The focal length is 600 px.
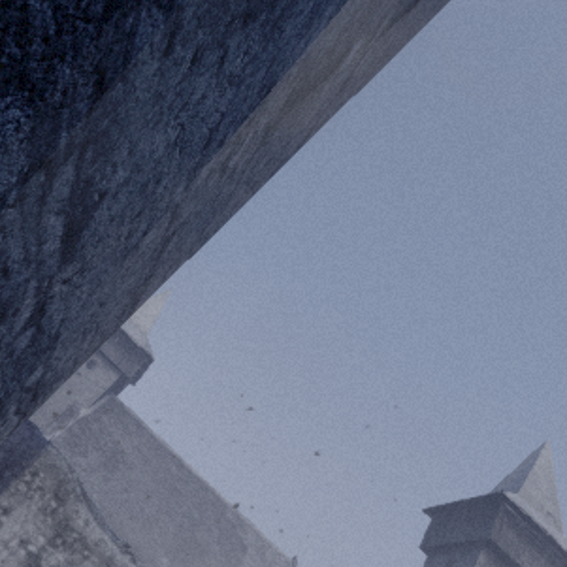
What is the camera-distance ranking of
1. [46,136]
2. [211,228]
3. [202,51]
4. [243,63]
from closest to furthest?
1. [46,136]
2. [202,51]
3. [243,63]
4. [211,228]

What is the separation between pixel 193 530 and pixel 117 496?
13.5 feet

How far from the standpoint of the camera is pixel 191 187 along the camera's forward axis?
9.42 feet

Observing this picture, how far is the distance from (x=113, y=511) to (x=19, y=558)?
1989 centimetres

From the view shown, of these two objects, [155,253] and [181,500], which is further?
[181,500]

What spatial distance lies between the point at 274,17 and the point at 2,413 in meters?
2.33

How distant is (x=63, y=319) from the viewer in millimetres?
2614

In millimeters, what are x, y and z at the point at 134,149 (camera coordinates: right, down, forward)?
(-466, -419, 1787)

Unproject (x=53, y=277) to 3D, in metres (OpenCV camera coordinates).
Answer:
(-0.82, -0.02, 2.04)

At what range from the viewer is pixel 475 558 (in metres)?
22.3

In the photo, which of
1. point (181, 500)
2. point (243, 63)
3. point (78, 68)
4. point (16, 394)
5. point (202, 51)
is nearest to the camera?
point (78, 68)

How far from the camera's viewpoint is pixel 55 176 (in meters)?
1.43

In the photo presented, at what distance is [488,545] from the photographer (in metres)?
22.4

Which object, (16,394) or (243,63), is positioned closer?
(243,63)

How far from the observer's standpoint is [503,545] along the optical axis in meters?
22.3

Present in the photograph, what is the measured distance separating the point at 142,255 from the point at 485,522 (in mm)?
22744

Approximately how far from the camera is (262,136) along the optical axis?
11.5ft

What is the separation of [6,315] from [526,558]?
2396cm

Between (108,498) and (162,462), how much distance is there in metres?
4.57

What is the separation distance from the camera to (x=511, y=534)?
74.3 feet

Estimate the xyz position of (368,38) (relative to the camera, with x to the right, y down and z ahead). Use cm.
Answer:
(58, -176, 424)

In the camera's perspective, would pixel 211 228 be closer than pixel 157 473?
Yes

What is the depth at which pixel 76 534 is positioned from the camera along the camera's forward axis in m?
8.35
